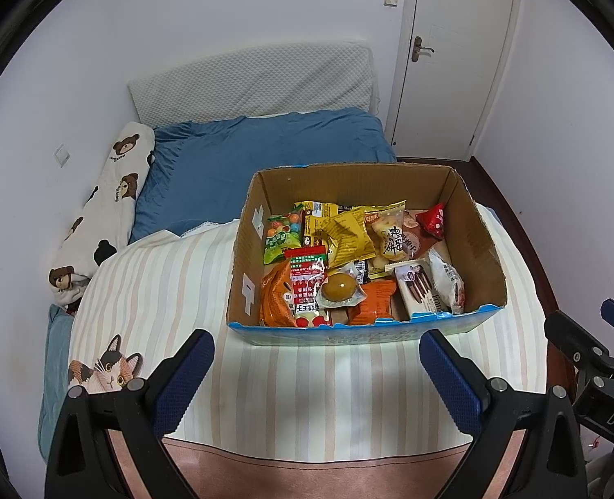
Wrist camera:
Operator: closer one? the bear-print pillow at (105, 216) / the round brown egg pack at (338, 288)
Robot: The round brown egg pack
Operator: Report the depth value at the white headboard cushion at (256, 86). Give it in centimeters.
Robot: Approximately 123.3 centimeters
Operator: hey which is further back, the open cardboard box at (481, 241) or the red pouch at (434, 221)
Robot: The red pouch
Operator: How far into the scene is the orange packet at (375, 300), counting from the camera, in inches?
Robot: Approximately 12.3 inches
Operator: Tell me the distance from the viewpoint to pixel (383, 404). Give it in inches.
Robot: Approximately 10.8 inches
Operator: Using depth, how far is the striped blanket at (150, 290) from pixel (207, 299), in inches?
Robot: Approximately 4.4 inches
